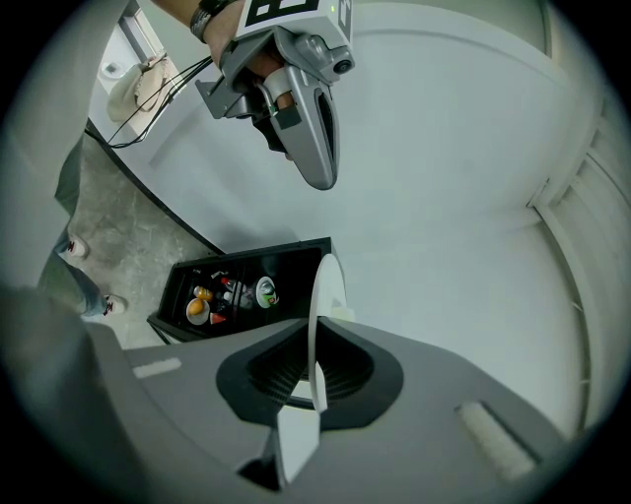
The surface at <393, 201> — depth?
Around 670 mm.
Depth-wise, the surface at <405, 162> or the surface at <214, 250>: which comes first?
The surface at <405, 162> is closer.
Tell me the distance from the viewpoint to the surface at <232, 203>.
It's 721 mm away.
